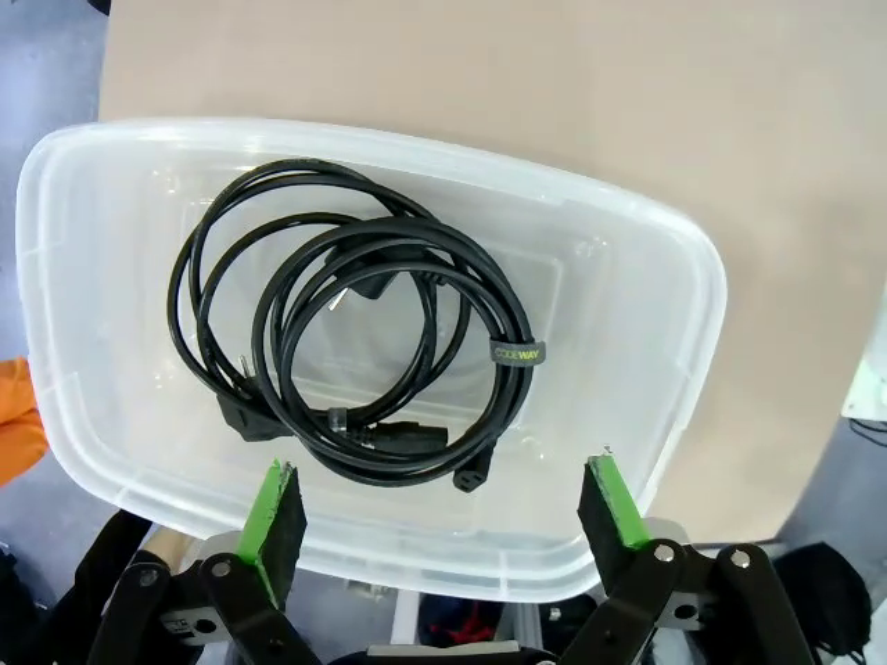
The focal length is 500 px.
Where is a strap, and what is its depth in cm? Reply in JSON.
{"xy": [516, 351], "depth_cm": 26.2}
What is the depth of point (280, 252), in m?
0.299
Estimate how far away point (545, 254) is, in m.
0.291
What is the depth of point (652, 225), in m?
0.172
